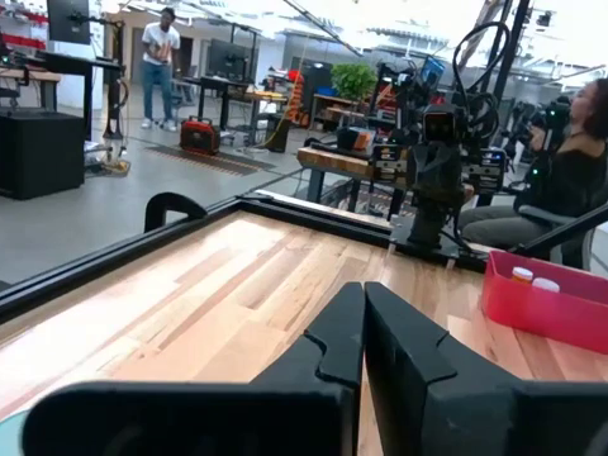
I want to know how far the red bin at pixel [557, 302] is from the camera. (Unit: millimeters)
511 millimeters, roughly.
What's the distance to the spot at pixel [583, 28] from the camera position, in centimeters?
398.2 centimeters.
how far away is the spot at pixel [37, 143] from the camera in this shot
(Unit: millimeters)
3018 millimeters from the camera.
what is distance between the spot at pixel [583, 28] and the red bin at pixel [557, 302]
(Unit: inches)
188.9 inches
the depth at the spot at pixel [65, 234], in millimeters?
Approximately 2602 millimeters.
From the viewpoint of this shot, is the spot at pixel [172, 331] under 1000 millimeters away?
yes
